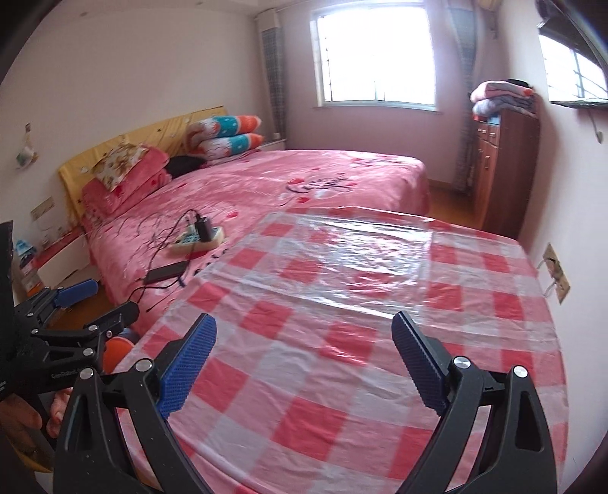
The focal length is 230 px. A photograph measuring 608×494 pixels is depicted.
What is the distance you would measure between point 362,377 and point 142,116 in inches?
98.67

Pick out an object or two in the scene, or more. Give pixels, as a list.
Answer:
- white nightstand (65, 255)

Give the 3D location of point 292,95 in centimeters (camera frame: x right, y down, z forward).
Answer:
(-18.7, -201.6, 254.0)

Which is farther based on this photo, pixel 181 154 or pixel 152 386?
pixel 181 154

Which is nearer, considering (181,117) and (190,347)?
(190,347)

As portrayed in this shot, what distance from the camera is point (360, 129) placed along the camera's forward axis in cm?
238.0

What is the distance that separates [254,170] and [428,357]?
1.491 metres

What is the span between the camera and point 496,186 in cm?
106.3

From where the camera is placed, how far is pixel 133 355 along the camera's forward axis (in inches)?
9.60

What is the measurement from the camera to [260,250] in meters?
0.441

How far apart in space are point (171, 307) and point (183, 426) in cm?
20.3

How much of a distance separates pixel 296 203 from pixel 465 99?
7.193 ft

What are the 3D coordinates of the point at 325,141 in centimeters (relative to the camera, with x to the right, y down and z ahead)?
(23.8, -136.3, 266.2)

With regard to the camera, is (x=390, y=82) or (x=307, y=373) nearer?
(x=307, y=373)

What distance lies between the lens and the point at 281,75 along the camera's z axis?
2.354 m

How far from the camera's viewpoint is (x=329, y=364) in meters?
0.232

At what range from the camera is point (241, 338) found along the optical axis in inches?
10.74

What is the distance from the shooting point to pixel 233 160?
194.8 centimetres
